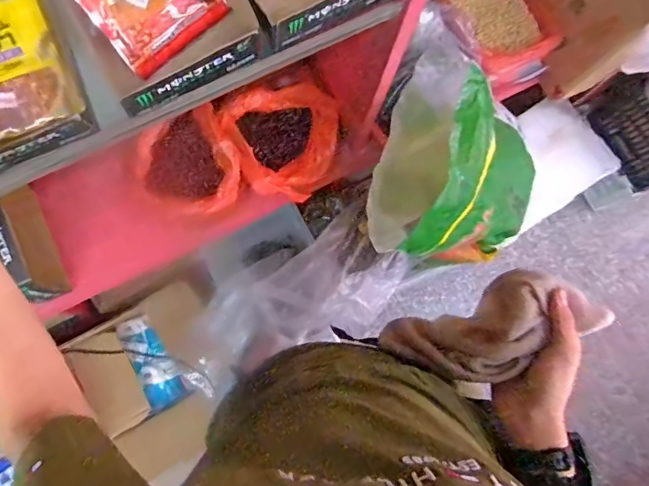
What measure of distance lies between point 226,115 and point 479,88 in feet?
1.456

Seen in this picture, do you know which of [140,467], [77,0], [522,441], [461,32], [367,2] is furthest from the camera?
[140,467]

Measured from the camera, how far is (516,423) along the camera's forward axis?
1.485 feet

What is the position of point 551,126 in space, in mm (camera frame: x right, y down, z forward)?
(682, -351, 1470)

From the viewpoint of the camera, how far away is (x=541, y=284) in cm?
45.3

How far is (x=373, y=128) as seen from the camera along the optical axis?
929 millimetres

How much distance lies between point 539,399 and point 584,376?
117.9 centimetres

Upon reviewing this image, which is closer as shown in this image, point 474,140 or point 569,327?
point 569,327

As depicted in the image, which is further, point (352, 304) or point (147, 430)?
point (147, 430)

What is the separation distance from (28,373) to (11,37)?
376 millimetres

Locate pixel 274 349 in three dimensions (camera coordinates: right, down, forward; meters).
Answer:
(-0.088, 0.186, 0.802)

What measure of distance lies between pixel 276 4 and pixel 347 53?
31.6 centimetres

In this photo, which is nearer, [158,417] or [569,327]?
[569,327]

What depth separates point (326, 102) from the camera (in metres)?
0.933

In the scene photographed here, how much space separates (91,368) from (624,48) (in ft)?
4.452

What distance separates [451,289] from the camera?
4.897 feet

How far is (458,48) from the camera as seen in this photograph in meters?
0.952

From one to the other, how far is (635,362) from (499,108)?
3.176 feet

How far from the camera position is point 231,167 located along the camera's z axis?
0.894m

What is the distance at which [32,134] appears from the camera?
494 millimetres

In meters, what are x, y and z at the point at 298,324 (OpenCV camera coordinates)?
(-0.058, 0.178, 1.011)

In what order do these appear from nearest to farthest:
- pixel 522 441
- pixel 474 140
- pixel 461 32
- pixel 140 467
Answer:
1. pixel 522 441
2. pixel 474 140
3. pixel 461 32
4. pixel 140 467

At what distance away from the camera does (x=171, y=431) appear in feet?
4.113
